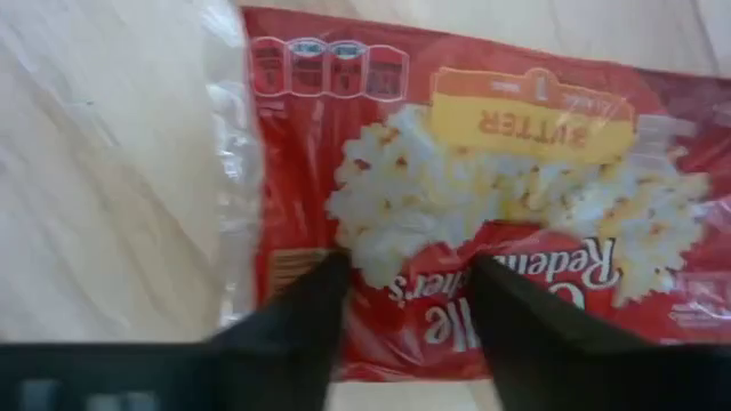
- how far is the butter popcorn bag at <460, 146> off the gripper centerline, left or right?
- 1.6 cm right
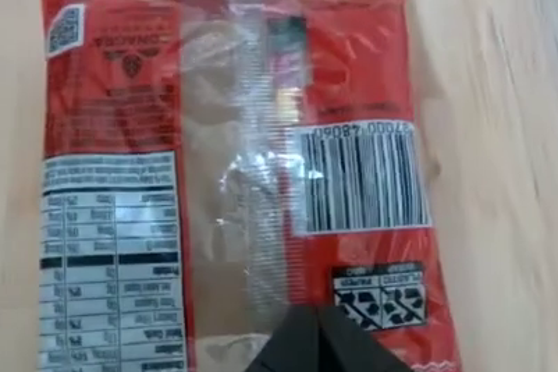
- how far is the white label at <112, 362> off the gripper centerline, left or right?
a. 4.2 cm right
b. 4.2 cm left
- b
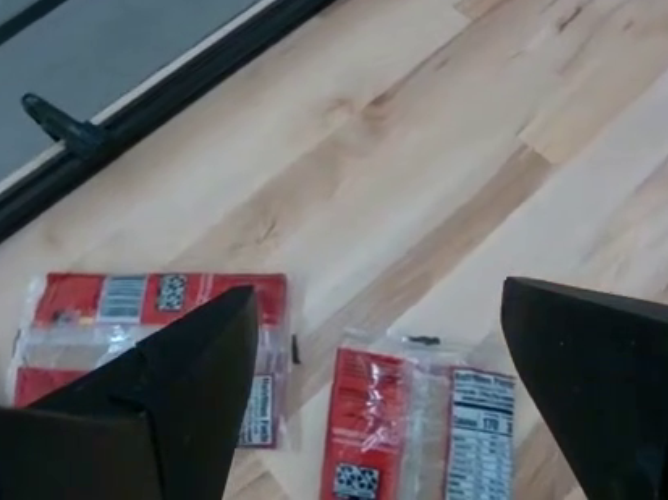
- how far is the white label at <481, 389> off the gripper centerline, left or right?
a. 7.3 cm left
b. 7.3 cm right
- b
